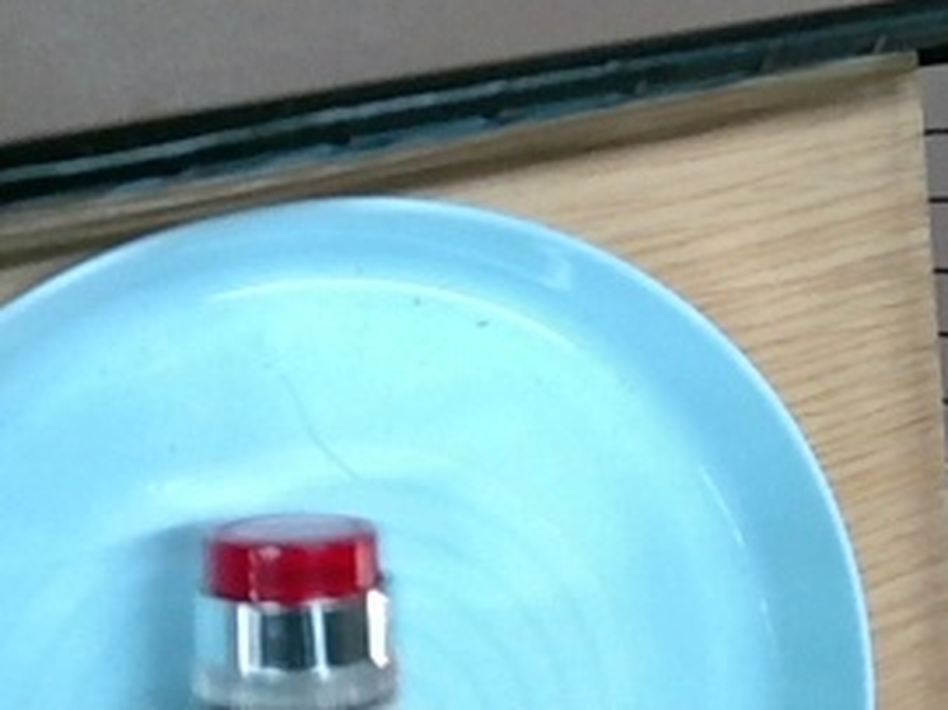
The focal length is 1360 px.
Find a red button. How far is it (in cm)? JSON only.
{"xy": [295, 568], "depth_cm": 17.0}
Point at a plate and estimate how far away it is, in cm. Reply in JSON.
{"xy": [603, 606], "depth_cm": 22.4}
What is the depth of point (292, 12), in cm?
27.4
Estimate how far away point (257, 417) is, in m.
0.193
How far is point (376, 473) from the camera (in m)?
0.202
